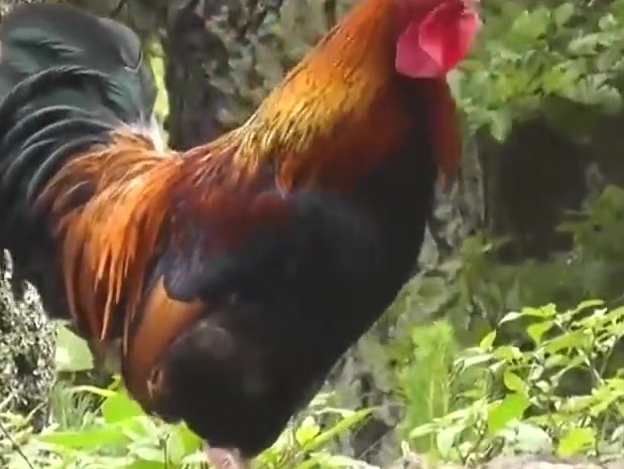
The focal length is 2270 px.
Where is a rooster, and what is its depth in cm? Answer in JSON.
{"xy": [231, 205], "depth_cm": 178.2}
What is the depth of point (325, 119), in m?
1.765
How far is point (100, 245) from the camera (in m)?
1.877
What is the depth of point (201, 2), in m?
2.478
